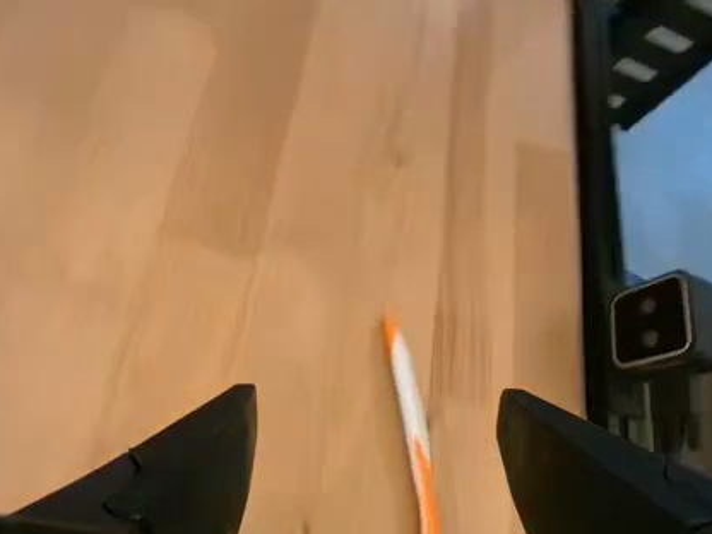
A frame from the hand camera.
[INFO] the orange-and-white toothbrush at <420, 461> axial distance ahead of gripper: 4.5 inches.
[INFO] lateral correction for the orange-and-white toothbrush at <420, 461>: Right.
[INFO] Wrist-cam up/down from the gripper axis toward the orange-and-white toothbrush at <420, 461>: Down.
